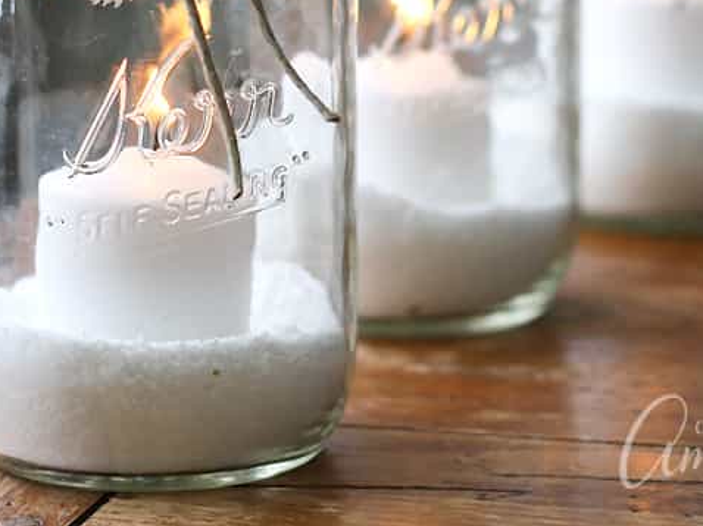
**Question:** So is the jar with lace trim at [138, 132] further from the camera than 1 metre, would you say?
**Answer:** no

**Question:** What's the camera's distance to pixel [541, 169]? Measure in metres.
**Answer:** 0.727 metres

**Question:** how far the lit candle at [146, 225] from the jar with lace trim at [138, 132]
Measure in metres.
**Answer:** 0.020 metres

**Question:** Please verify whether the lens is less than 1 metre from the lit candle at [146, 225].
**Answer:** yes

